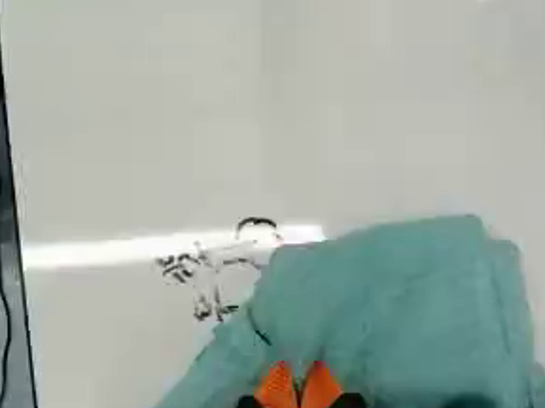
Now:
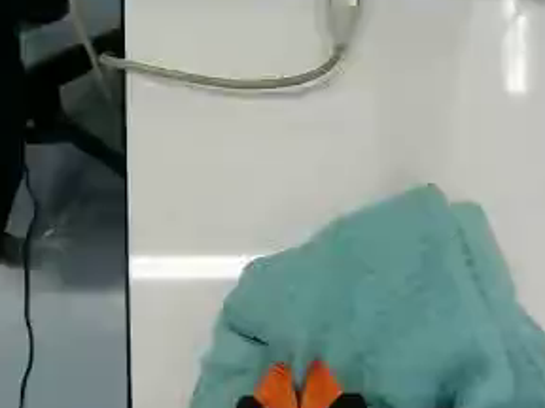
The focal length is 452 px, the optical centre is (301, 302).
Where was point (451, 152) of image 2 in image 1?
[328, 11]
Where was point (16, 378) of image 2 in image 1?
out of view
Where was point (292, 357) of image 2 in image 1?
moved
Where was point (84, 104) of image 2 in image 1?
hidden
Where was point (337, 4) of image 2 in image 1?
out of view
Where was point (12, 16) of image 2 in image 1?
out of view
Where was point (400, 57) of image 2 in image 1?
out of view
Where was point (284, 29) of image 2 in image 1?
out of view
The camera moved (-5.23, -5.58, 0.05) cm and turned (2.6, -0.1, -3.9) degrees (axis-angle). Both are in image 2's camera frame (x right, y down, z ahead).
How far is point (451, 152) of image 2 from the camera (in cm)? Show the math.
Match in image 1: (328, 11)
Lens distortion: small
With the camera's turn undone = (328, 11) rotated by (-2.6, 0.1, 3.9) degrees = (347, 42)
Disparity in y = 42 - 152 = -110 px
Pixels from centre = 42 - 302 = -260 px
Depth = (focal length * move down - pixels from centre * move ahead) / disparity = (452 * (-5.58) - (-260) * 0.05) / (-110) = (-2522.16 - (-13)) / (-110) = -2509.16 / (-110) = 22.8 cm
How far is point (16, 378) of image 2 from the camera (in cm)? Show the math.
Match in image 1: out of view, so can't triangulate
Depth by eye: about 99.0 cm
